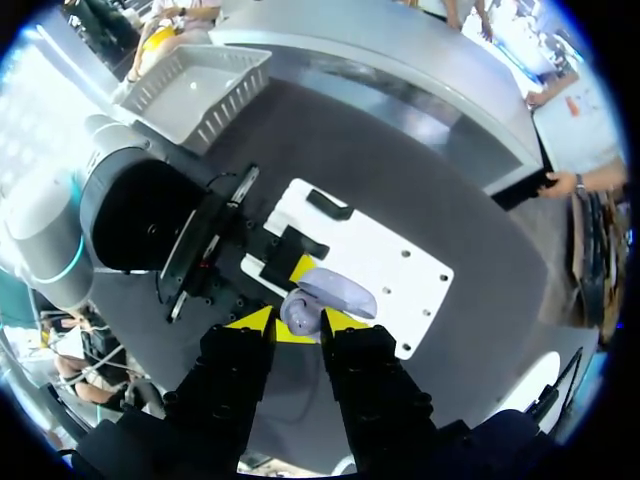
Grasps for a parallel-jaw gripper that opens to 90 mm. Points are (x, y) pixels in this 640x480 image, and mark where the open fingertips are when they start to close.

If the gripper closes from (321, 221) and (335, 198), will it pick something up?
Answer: Yes

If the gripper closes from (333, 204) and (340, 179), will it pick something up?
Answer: No

